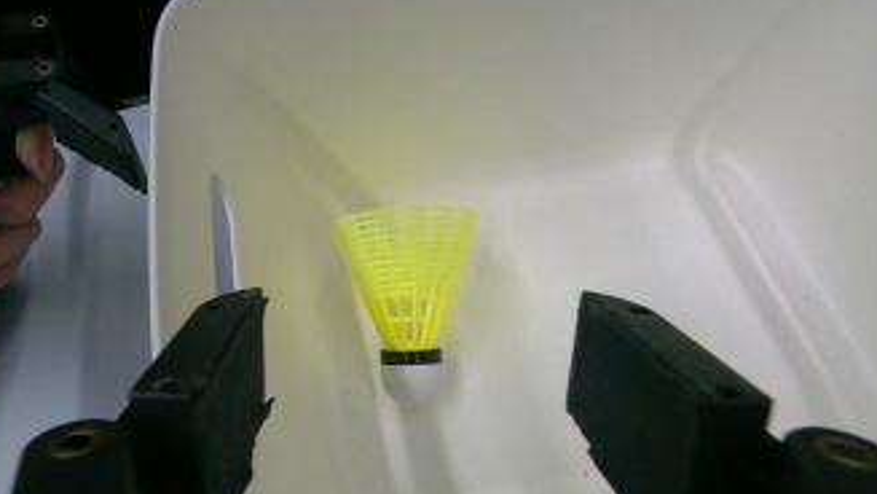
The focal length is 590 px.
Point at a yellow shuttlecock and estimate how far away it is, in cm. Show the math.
Location: (403, 242)
Opposite edges: (406, 208), (406, 363)
Size in pixels = 363 - 208 = 155 px
Actual size ≈ 6.2 cm
Distance from the camera = focal length × actual size / size in pixels = 590 × 6.2 / 155 = 23.6 cm
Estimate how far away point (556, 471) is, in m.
0.239
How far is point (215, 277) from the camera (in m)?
0.169
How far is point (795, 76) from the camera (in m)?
0.246
